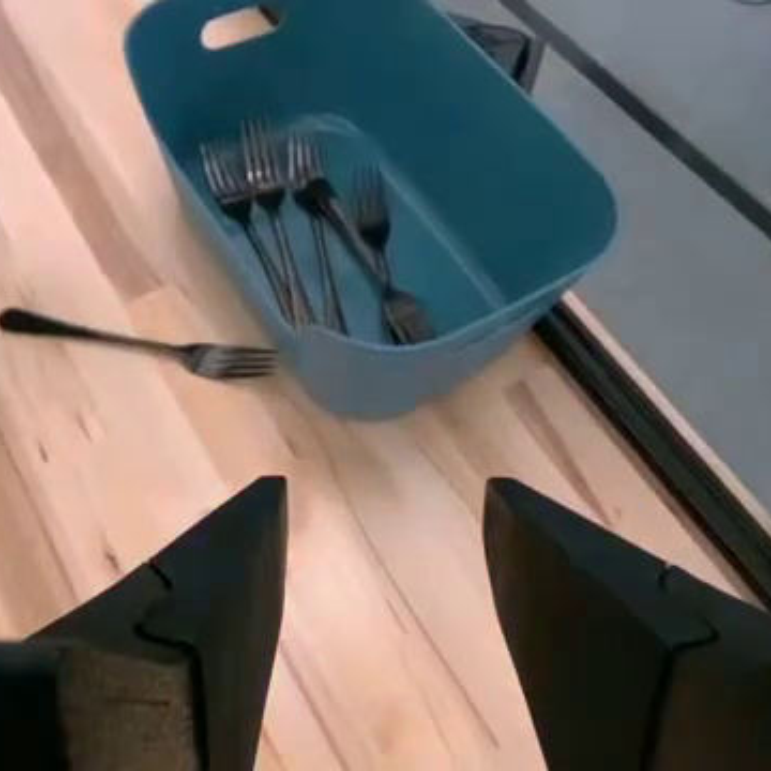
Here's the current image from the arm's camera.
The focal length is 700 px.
Input: What is the fingertip distance to the silver fork @ (258, 148)? Answer in a sentence.
Output: The gap is 43.1 centimetres.
Input: Before grasping the thin dark fork @ (219, 363), does the gripper need to go left?
Output: Yes.
Input: Teleop check: in the wrist view, should I jog up or down to line up with the light teal bin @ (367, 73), and how far? Answer in a sentence.
Output: Nudge it 9.2 centimetres up.
Input: what's the forward distance to the thin dark fork @ (219, 363) from the fingertips along the tool axis
Tell me briefly.
Output: The thin dark fork @ (219, 363): 30.9 centimetres.
